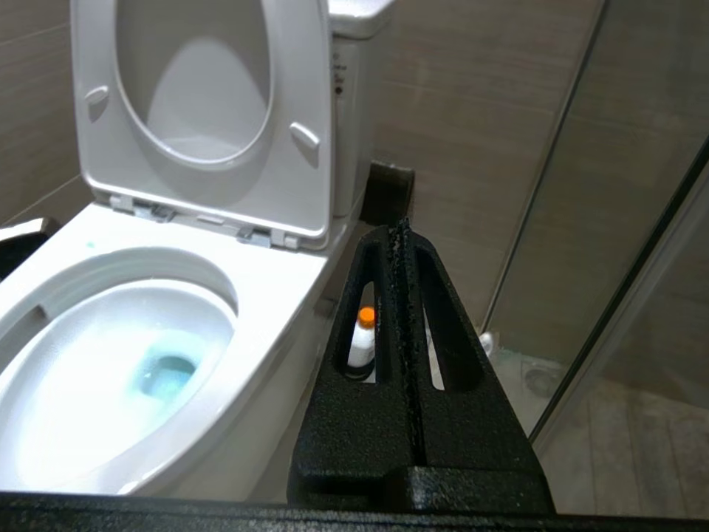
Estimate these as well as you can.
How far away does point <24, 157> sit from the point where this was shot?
~93.1 centimetres
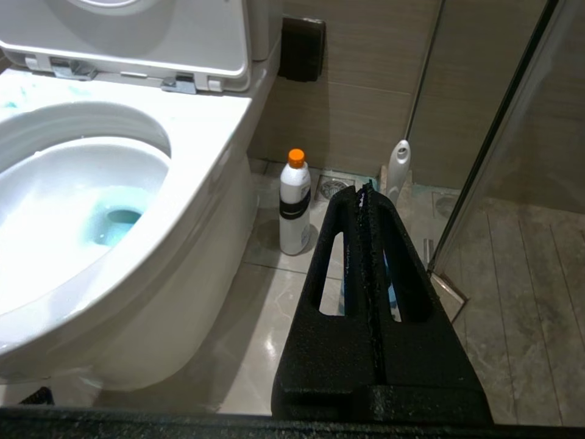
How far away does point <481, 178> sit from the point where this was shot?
~36.8 centimetres
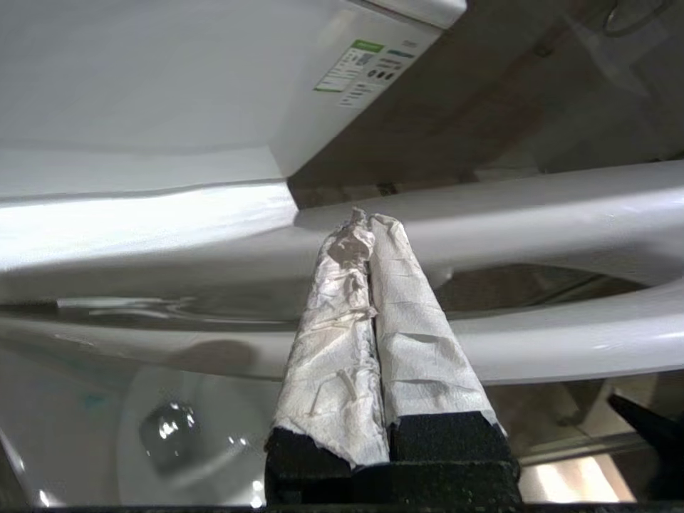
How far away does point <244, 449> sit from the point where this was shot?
~59.9 centimetres
